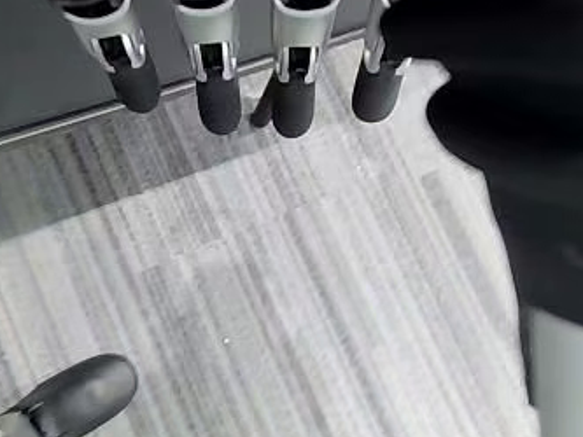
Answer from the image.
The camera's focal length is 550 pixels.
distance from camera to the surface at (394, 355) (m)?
0.686 m
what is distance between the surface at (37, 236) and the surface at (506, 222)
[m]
0.608 m
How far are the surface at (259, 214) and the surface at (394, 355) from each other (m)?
0.243 m
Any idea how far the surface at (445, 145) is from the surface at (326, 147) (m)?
0.653 m
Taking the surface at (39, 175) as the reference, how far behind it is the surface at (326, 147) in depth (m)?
0.110 m
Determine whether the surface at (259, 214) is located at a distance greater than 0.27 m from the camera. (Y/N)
Y
